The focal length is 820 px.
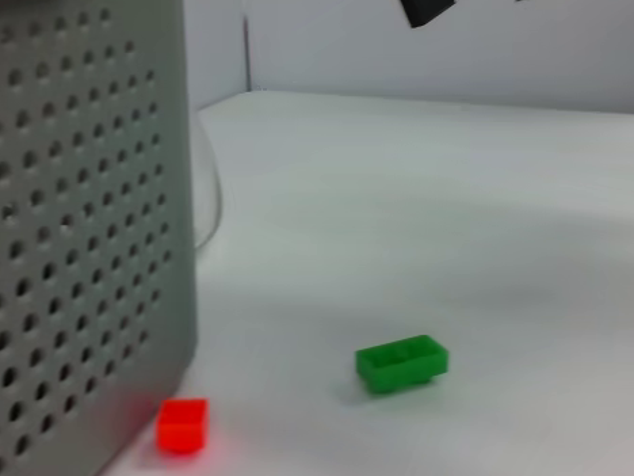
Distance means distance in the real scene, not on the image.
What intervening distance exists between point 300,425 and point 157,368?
5.3 cm

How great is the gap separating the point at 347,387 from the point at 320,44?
1.772ft

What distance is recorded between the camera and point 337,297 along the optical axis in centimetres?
38.2

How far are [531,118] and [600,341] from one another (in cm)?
38.0

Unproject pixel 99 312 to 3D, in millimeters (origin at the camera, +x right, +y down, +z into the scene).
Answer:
(-64, 22, 243)

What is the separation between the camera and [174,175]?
0.28 meters

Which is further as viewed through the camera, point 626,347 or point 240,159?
point 240,159

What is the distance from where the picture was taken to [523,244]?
17.11 inches

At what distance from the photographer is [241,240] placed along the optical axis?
45.2 centimetres

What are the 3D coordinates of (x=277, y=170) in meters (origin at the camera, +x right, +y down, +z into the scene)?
(-0.028, -0.047, 0.572)

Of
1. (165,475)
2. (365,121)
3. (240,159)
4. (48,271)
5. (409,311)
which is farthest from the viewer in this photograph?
(365,121)

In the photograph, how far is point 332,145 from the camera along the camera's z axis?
2.059 ft

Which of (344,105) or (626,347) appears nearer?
(626,347)

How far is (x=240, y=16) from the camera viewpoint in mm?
798

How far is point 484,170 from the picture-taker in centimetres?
55.7

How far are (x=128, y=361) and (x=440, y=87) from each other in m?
0.57

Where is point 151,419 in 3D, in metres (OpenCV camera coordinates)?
(-0.058, 0.064, 0.289)

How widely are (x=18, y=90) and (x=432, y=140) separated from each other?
46.4 centimetres

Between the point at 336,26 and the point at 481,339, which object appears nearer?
the point at 481,339

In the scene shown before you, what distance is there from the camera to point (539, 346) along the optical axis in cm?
33.7

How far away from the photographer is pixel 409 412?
0.966ft

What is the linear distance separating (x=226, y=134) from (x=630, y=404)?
43.8cm

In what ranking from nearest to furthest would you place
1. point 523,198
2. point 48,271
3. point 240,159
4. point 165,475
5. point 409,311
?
point 48,271
point 165,475
point 409,311
point 523,198
point 240,159
